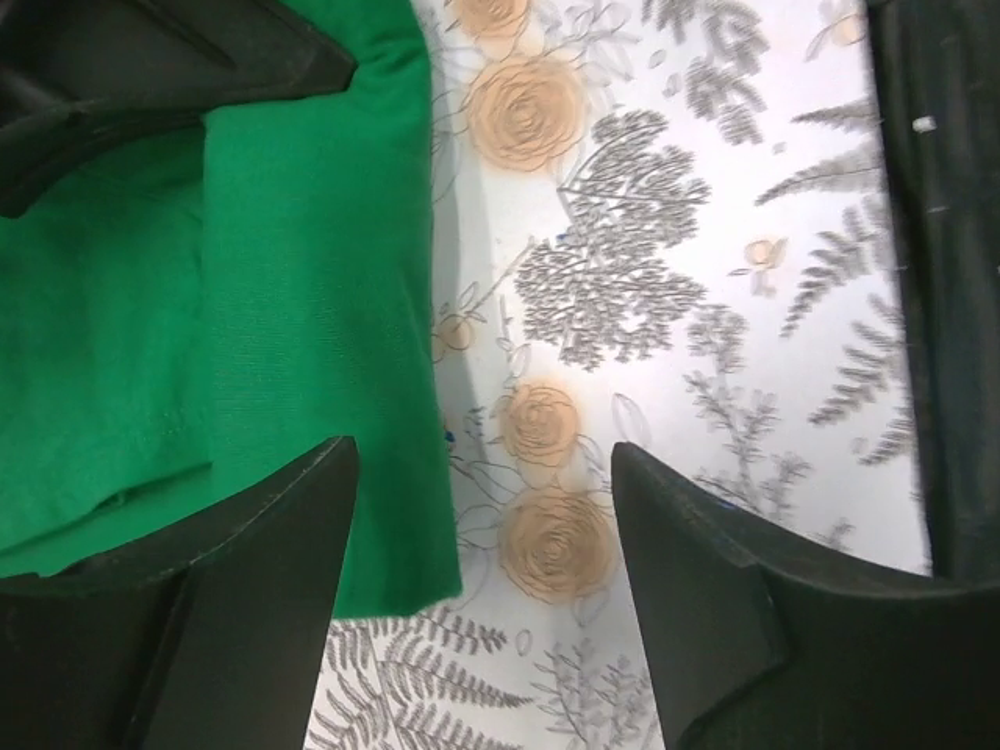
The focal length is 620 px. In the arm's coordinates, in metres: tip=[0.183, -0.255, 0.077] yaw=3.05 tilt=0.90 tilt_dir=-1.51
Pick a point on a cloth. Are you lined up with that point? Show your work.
Cloth: pixel (216, 289)
Where the gripper would land if lowered vertically: (517, 435)
Gap right in the image ~ -0.081 m
Gap up in the image ~ 0.045 m
Image right, in the arm's axes = (cos(yaw), sin(yaw)) = (cos(3.05), sin(3.05)) = (-0.996, 0.091)
Image up, in the arm's axes = (-sin(yaw), cos(yaw)) = (-0.091, -0.996)
Move = gap right * image right + gap up * image up = -0.081 * (-0.996, 0.091) + 0.045 * (-0.091, -0.996) = (0.077, -0.052) m
Target = tip + move = (0.183, -0.255) + (0.077, -0.052) = (0.260, -0.307) m
Distance to move = sqrt(0.077**2 + (-0.052)**2) = 0.093 m
Lined up (within 0.02 m)? 0.093 >= 0.02, so no
